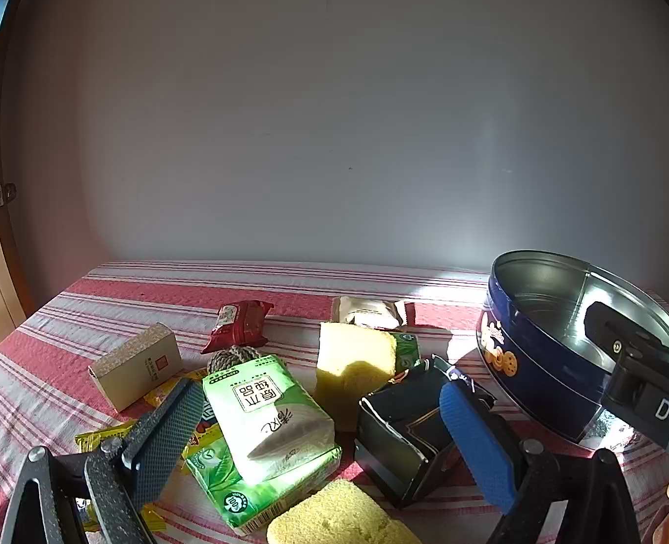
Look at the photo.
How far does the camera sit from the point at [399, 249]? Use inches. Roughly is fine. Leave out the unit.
17
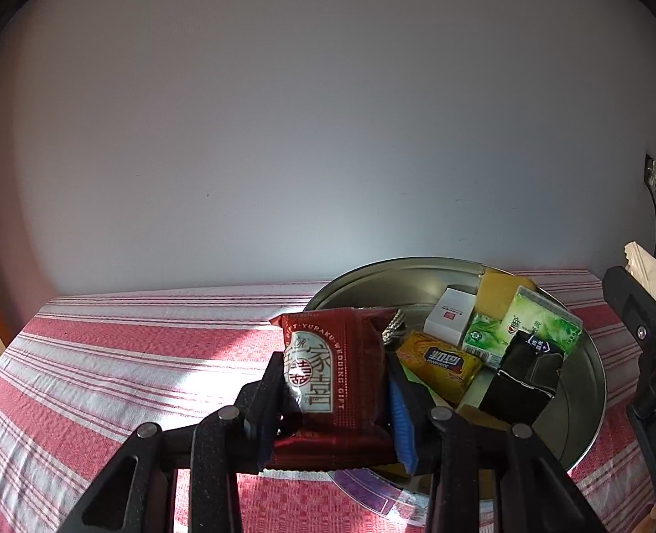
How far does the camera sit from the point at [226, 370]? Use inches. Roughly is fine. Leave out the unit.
10
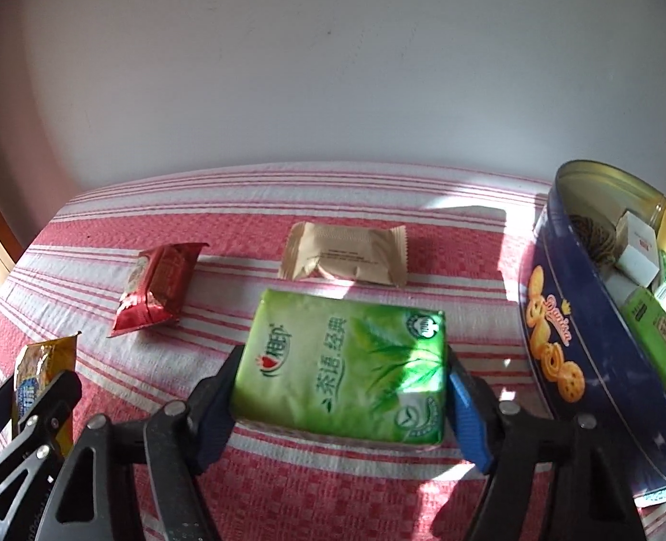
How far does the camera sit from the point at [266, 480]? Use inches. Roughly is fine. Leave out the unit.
4
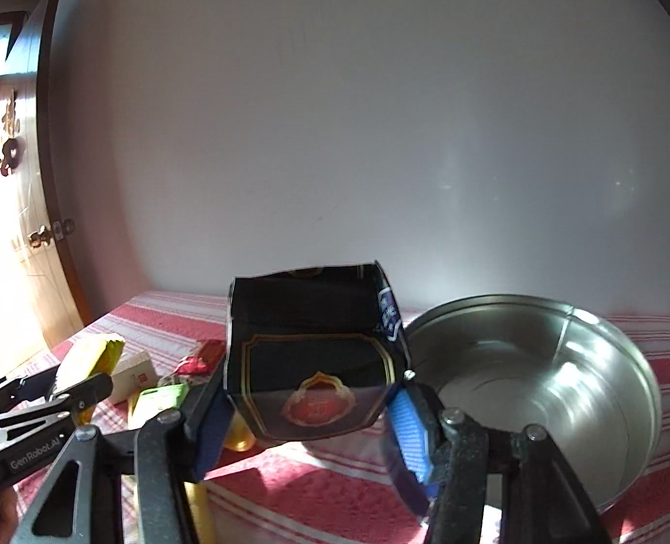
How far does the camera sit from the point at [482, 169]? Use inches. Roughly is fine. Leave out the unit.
13
